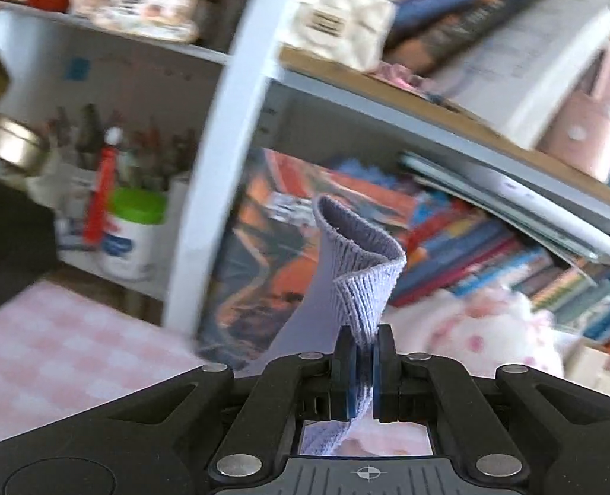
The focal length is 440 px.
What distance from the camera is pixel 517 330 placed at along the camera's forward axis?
416 millimetres

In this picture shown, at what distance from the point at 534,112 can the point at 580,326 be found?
36.6 centimetres

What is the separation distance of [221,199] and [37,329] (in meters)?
0.243

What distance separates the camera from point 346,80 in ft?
1.396

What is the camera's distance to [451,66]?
46.6 centimetres

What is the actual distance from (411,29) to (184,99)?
0.398 m

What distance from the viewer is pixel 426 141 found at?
0.566 meters

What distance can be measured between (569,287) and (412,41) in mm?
409

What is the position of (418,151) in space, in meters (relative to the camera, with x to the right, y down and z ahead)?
(0.136, -0.116, 0.514)

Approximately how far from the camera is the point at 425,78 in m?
0.481

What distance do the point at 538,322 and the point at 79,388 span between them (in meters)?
0.463

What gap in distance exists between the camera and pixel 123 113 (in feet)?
2.276

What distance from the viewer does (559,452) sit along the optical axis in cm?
5.8

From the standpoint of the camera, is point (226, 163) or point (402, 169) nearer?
point (226, 163)

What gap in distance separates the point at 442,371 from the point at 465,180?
17.10 inches

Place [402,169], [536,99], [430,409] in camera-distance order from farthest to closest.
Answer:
[402,169]
[536,99]
[430,409]

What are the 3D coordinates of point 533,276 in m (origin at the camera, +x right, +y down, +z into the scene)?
(0.317, 0.043, 0.561)

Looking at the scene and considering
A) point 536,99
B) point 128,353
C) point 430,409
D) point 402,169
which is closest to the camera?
point 430,409

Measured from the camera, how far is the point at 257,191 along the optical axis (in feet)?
1.482

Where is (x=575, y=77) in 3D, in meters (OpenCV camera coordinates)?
(0.280, -0.180, 0.379)

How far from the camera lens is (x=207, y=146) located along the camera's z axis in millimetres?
429

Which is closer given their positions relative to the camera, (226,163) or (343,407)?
(343,407)

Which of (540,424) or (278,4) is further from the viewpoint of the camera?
(278,4)
